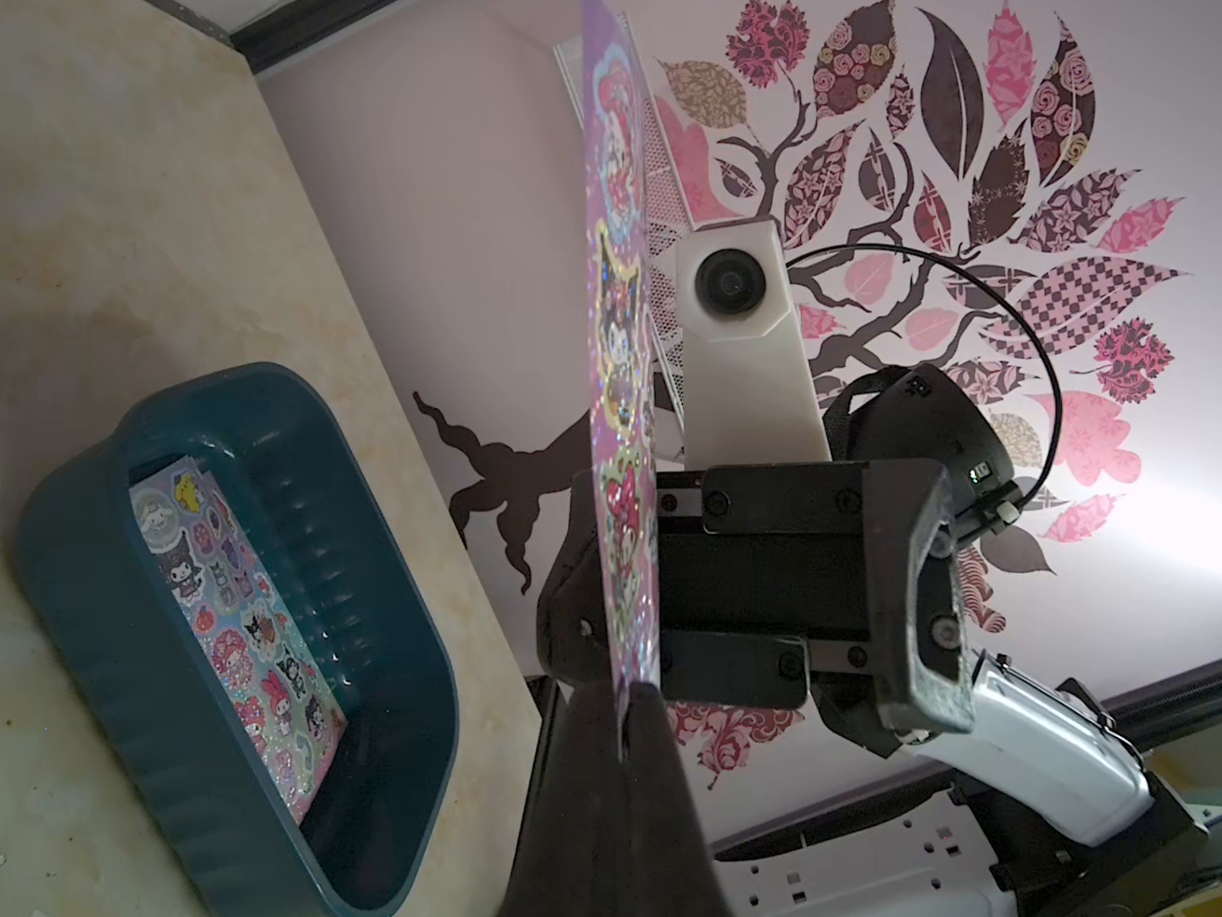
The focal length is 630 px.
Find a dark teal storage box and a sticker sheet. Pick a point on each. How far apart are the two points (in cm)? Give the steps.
Dark teal storage box: at (278, 875), depth ~ 24.7 cm
Sticker sheet: at (210, 568), depth ~ 32.2 cm
Offset in the image plane ~ 11.8 cm
Depth offset = 32.2 - 24.7 = 7.5 cm
Straight-line distance = sqrt(offset in the image plane**2 + depth offset**2) = sqrt(11.8**2 + 7.5**2) = 14.0 cm
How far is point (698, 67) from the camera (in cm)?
66.9
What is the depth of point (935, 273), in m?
0.690
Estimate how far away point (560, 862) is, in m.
0.062
